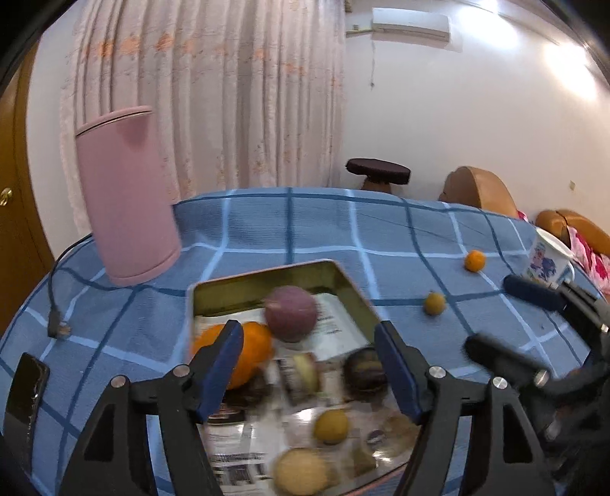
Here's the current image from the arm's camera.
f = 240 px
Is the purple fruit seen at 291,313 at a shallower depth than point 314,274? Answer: yes
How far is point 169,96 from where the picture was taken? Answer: about 65.1 centimeters
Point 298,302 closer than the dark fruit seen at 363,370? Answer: no
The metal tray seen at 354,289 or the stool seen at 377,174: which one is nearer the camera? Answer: the metal tray
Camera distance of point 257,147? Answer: about 123.5 centimeters
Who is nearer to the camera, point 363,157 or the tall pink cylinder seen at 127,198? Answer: the tall pink cylinder seen at 127,198
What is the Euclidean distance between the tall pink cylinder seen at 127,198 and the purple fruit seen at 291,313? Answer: about 23.8 centimeters
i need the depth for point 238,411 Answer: about 14.8 centimeters
